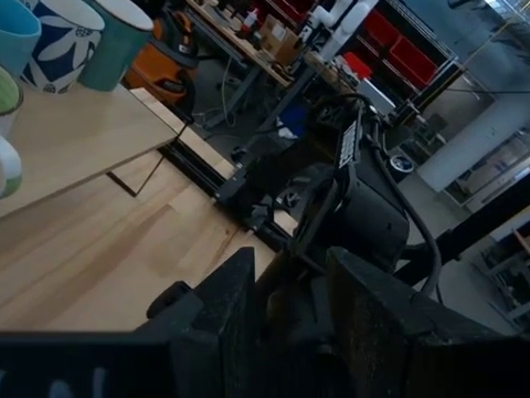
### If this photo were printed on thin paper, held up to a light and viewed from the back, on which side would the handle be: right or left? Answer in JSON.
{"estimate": "right"}

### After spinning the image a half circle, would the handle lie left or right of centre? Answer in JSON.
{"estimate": "right"}

